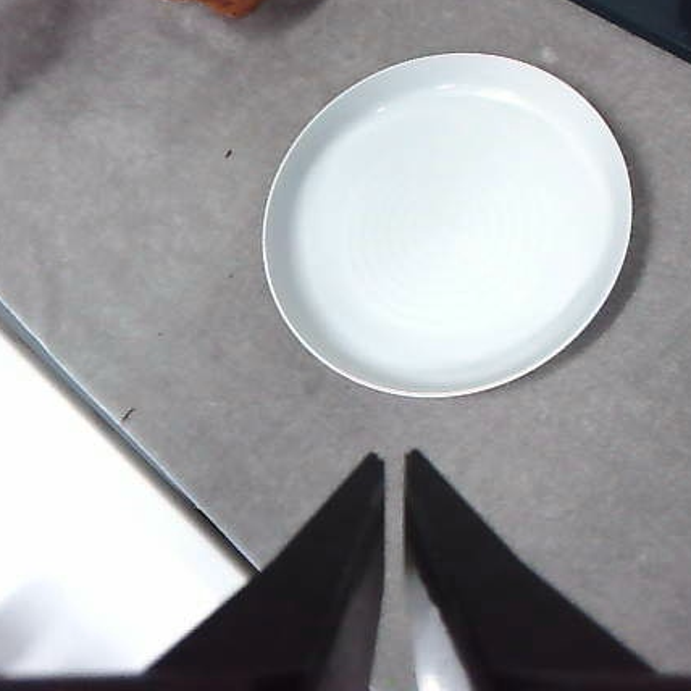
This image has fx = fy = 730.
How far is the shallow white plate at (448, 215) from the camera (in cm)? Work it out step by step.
Actual size ≈ 18.4 cm
Opposite edges: (263, 226), (628, 226)
Size in pixels = 628 - 263 = 365 px
Distance from the camera = focal length * actual size / size in pixels = 730 * 18.4 / 365 = 36.8 cm
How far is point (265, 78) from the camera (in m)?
0.438
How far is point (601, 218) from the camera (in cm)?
35.2
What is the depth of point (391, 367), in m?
0.355
